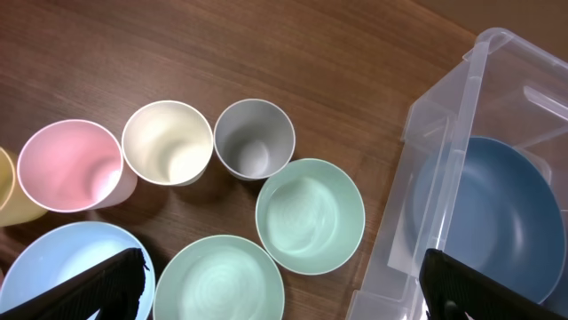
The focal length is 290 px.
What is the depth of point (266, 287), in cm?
30.9
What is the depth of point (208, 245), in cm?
29.4
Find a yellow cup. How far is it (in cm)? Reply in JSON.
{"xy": [20, 210], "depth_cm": 23.8}
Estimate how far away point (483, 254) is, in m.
0.361
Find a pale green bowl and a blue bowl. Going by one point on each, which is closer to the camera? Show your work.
Pale green bowl: at (219, 284), depth ≈ 31.0 cm
Blue bowl: at (506, 239), depth ≈ 36.9 cm
Comparison: 31.0 < 36.9
Answer: pale green bowl
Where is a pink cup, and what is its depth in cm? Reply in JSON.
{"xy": [75, 176], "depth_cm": 28.8}
